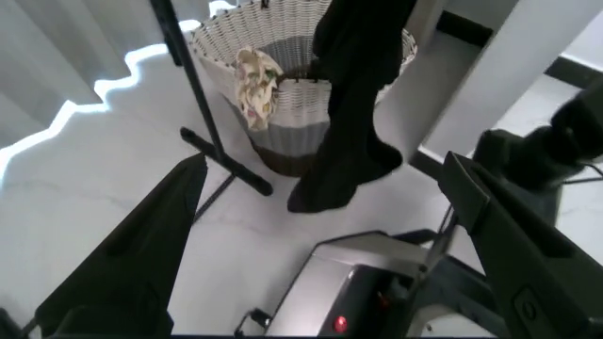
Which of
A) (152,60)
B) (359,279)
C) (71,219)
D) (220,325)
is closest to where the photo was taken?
(359,279)

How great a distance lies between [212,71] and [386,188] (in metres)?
0.676

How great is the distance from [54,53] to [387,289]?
120.2 centimetres

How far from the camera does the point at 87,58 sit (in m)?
1.068

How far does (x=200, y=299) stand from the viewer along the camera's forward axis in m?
0.855

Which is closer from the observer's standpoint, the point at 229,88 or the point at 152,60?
the point at 229,88

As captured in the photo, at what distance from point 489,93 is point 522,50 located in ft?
0.410

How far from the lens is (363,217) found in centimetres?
100.4

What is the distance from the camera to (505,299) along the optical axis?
0.151 meters

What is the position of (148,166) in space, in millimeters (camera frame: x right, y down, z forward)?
(-521, -16, 1054)

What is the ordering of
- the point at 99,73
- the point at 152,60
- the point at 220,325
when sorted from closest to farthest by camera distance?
1. the point at 220,325
2. the point at 99,73
3. the point at 152,60

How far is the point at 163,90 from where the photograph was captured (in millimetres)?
1217

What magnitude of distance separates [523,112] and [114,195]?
5.292 feet

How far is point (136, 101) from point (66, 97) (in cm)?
22.2

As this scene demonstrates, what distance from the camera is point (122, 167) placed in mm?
1046

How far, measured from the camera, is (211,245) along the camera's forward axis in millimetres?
931

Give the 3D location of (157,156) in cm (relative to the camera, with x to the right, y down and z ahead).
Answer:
(-49.7, -4.9, 107.3)

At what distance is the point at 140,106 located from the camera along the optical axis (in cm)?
117.3

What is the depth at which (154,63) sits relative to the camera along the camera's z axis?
128.5 centimetres

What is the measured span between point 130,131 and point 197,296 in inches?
25.63

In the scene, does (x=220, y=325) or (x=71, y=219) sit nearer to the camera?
(x=220, y=325)

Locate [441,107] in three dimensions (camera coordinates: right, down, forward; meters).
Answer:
(0.582, -0.259, 1.255)
